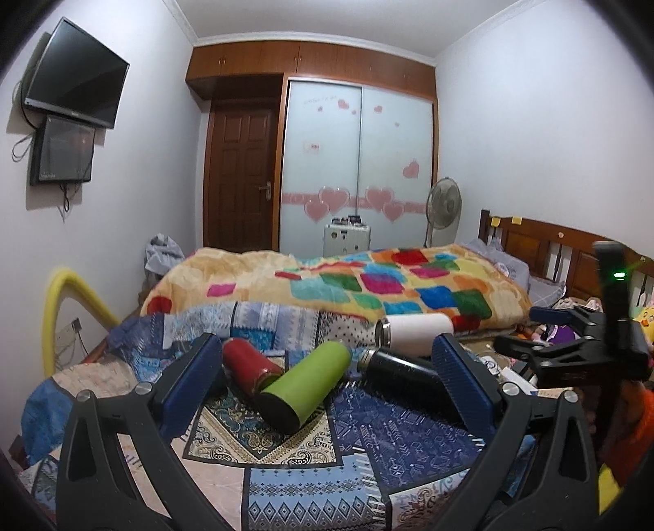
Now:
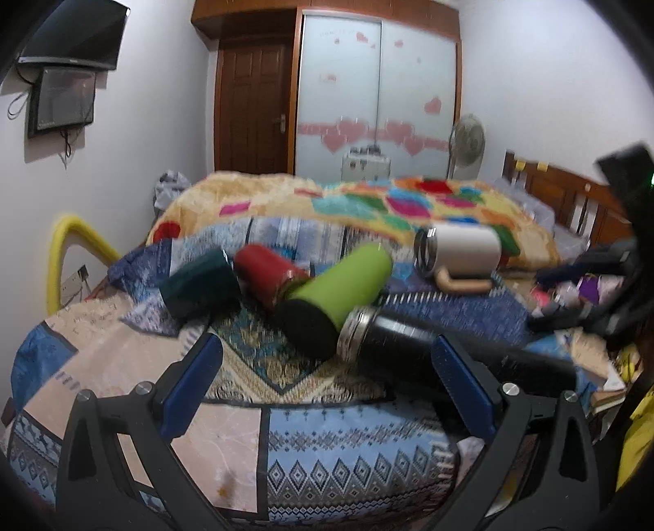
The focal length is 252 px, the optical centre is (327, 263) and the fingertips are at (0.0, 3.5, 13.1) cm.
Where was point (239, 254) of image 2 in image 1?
[225, 346]
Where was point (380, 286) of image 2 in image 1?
[339, 376]
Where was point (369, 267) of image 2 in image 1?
[329, 363]
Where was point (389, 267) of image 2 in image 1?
[348, 360]
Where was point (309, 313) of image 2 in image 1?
[279, 405]
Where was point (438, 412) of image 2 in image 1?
[375, 474]
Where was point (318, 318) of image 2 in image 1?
[285, 410]
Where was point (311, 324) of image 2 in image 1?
[280, 411]
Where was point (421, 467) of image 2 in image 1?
[358, 510]
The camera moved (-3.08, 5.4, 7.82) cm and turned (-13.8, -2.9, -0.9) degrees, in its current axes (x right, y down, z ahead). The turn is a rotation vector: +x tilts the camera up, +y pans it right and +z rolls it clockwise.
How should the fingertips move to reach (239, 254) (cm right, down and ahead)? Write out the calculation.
In image 1: (225, 346)
Lens distortion: too large to triangulate
Depth: about 31.4 cm
Right of the camera: about -11.4 cm
Down from the camera: about -1.1 cm
From the fingertips = (right, down, depth) - fingertips = (-11.4, -1.1, 31.4) - (0.0, 3.5, 13.1) = (-11.4, -4.6, 18.3) cm
Between the fingers? no
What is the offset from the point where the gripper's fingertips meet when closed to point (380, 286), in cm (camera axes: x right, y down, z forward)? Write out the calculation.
In image 1: (339, 376)
Lens distortion: small
Corrected for the turn = (339, 376) rotated by (13.8, 2.9, 0.9) degrees = (349, 310)
Shift in x = 349 - 380 = -31 px
Pixels from centre = 349 - 327 = 22 px
Depth = (focal length * move right - pixels from centre * move ahead) / shift = (252 * (-3.08) - 22 * 7.82) / (-31) = (-776.16 - 172.04) / (-31) = -948.2 / (-31) = 30.6 cm
Right of the camera = (x - centre x) * depth / focal length = (380 - 327) * 30.6 / 252 = 6.4 cm
Down from the camera = (y - centre y) * depth / focal length = (286 - 263) * 30.6 / 252 = 2.8 cm
From the fingertips = (right, down, depth) - fingertips = (6.4, 2.8, 30.6) - (0.0, 3.5, 13.1) = (6.4, -0.7, 17.5) cm
Between the fingers? no
